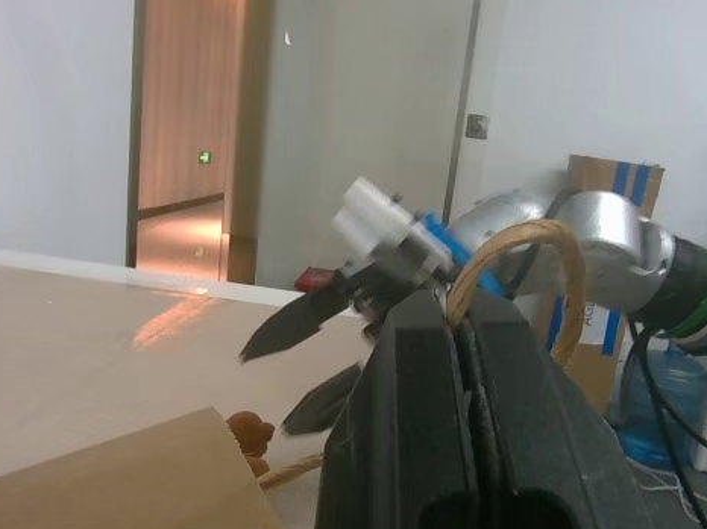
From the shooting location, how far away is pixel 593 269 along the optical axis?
344 mm

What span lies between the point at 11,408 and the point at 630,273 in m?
0.446

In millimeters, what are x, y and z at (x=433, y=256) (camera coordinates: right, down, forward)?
(39, -4, 288)

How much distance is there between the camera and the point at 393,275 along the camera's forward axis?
288 millimetres

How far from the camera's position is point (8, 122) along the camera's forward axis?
0.902 m

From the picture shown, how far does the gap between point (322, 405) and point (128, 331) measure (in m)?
0.403

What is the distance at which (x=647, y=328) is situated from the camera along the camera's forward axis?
380 mm

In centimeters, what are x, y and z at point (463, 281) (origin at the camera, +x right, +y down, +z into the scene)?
(1.6, 0.2, 8.9)

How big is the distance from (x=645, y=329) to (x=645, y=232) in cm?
6.9

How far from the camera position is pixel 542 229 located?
0.095 m

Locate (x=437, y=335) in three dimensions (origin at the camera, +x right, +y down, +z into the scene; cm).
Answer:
(1.1, 0.9, 7.5)

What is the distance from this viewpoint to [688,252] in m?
0.359

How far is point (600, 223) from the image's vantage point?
1.127ft

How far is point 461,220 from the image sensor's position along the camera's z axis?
1.119ft

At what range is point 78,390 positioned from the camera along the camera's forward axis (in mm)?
499
